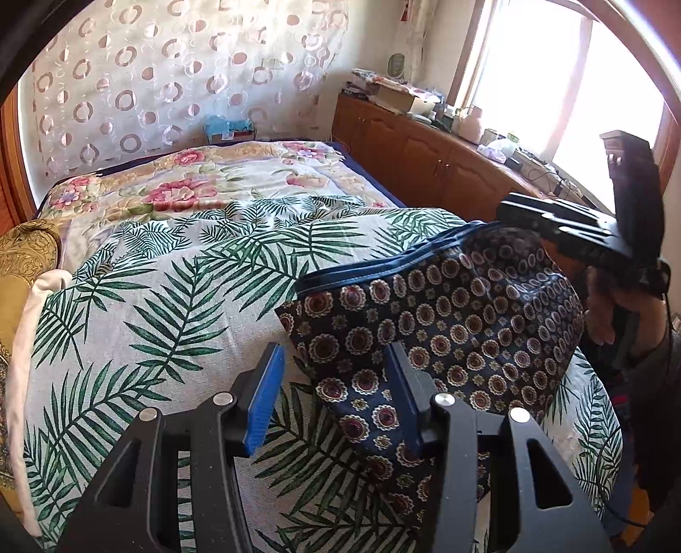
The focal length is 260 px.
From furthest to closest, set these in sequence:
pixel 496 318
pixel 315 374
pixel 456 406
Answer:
pixel 496 318, pixel 315 374, pixel 456 406

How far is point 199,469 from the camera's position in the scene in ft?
0.156

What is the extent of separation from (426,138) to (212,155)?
1.154 metres

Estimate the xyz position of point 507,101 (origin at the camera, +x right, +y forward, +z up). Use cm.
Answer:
(114.2, 112.0, 121.4)

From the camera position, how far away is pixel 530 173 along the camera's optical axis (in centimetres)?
110.7

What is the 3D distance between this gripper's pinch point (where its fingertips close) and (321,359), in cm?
1.5

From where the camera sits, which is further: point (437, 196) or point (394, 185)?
point (394, 185)

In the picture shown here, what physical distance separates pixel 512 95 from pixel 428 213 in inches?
66.91

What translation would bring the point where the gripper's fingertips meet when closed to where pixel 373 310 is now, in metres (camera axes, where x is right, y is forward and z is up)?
(0.023, 0.019, 0.021)

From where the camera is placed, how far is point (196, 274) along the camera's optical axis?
0.192 m

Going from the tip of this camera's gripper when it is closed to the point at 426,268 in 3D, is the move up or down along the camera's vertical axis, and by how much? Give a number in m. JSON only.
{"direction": "up", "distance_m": 0.047}

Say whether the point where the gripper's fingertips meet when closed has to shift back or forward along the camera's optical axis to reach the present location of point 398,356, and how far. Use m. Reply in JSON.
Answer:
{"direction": "back", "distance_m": 0.027}

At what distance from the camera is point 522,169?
3.762ft

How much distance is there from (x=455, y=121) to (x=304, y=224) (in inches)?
67.77

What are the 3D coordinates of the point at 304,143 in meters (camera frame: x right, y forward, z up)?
(-0.157, 1.252, 0.763)

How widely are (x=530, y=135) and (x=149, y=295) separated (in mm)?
1925

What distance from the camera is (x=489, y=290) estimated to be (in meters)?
0.173

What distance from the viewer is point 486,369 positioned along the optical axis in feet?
0.514

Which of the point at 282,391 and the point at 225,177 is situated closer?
the point at 282,391

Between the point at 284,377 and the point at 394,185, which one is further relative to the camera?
the point at 394,185

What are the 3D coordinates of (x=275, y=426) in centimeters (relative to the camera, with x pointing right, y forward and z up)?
(-3.4, 13.4, -8.0)

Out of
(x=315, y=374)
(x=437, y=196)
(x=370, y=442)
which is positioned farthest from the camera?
(x=437, y=196)

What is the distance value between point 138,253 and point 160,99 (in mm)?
1507

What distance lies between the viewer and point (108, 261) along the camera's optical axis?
1.271 ft

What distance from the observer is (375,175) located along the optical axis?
68.49 inches

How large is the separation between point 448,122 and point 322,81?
985 millimetres

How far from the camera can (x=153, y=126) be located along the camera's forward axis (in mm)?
1194
